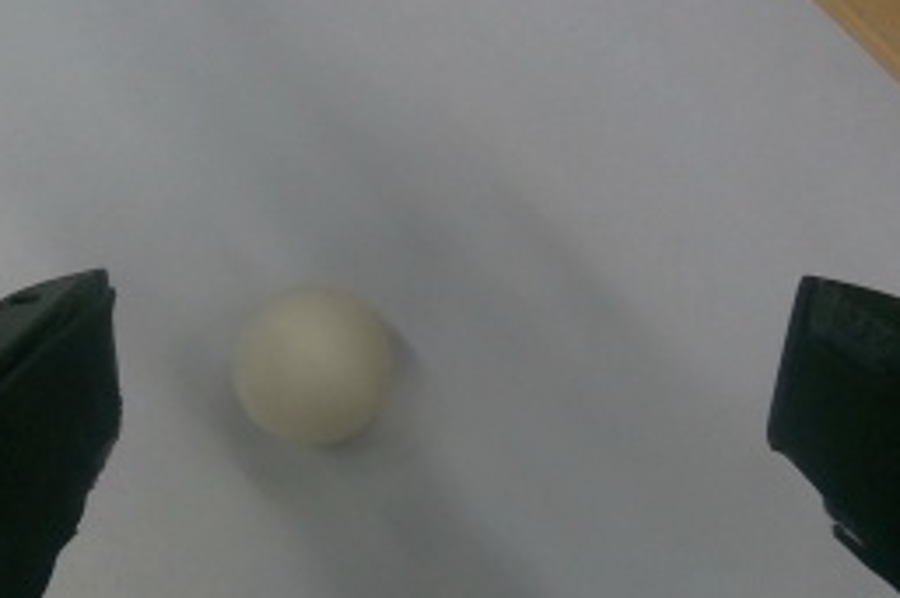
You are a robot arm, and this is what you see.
**Question:** Check whether the width of the smooth cream ball is under 2 cm. Write 1 for yes and 0 for no.
**Answer:** 0

**Question:** Can you tell how far the smooth cream ball is from the camera?
**Answer:** 17.9 cm

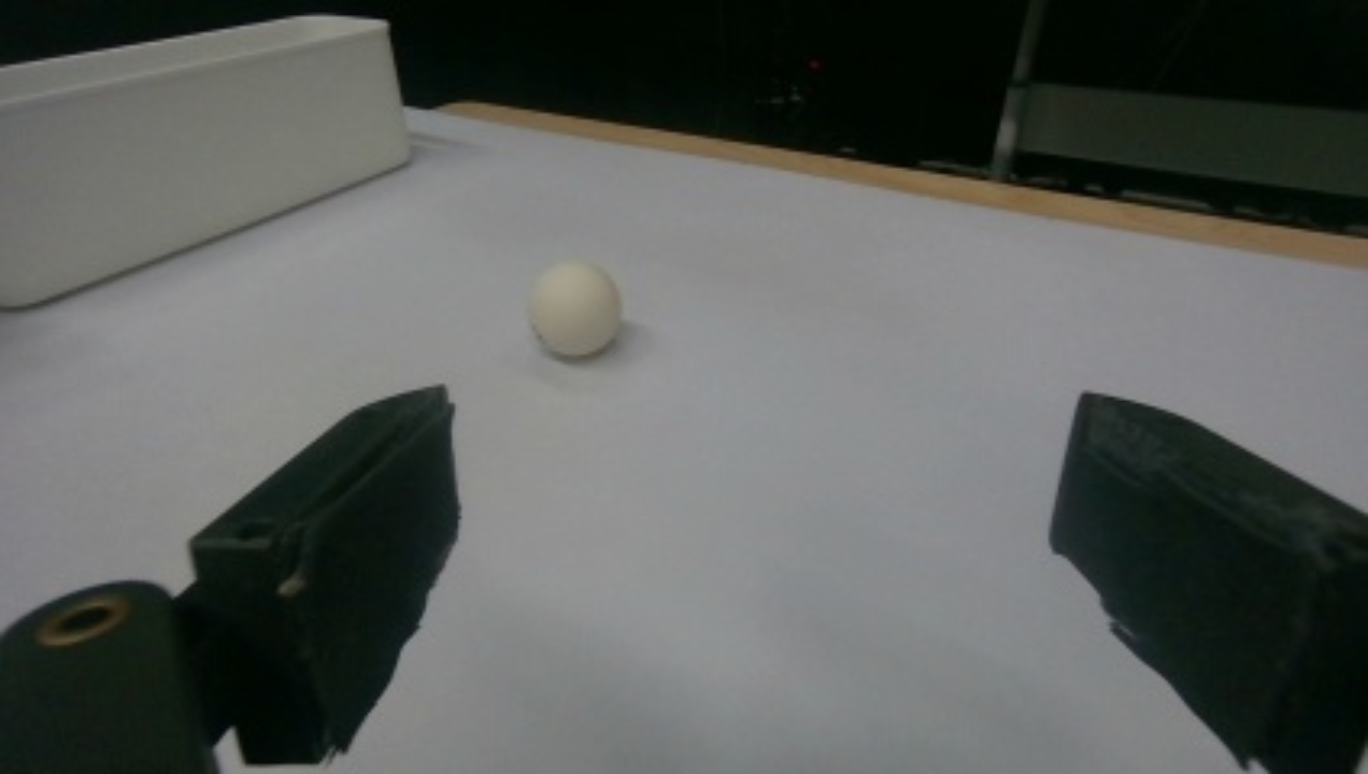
**Question:** Can you tell how far the smooth cream ball is from the camera?
**Answer:** 28.5 cm

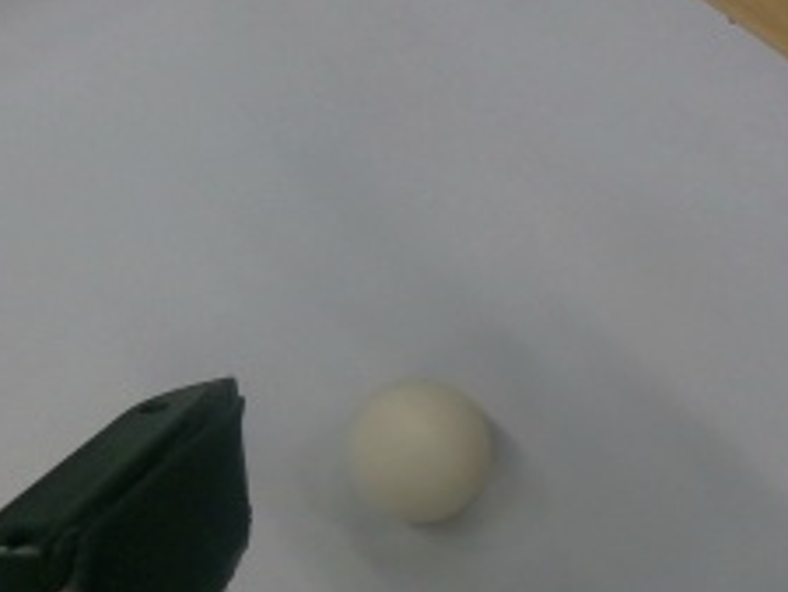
**Question:** Can you tell how far the smooth cream ball is from the camera?
**Answer:** 19.8 cm

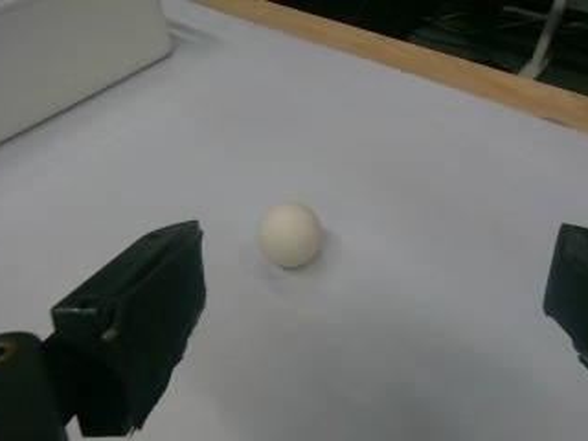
**Question:** Can you tell how far the smooth cream ball is from the camera?
**Answer:** 23.1 cm

